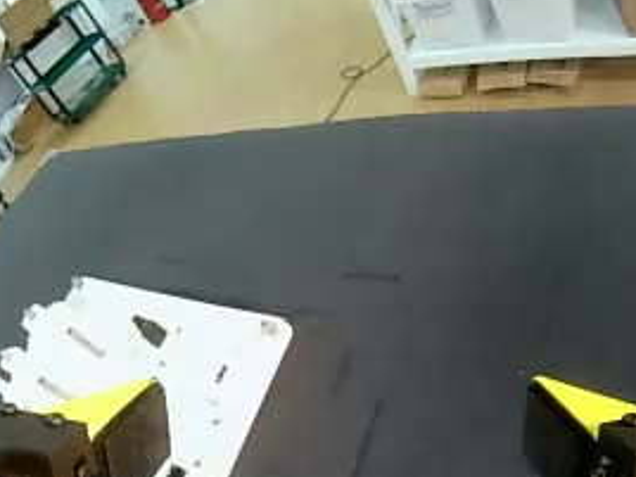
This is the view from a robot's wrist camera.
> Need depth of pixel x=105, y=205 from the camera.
Approximately 62.2 cm.
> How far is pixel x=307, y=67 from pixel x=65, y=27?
217.2 cm or so.
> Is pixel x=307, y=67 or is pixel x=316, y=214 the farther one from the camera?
Pixel x=307, y=67 sits farther back.
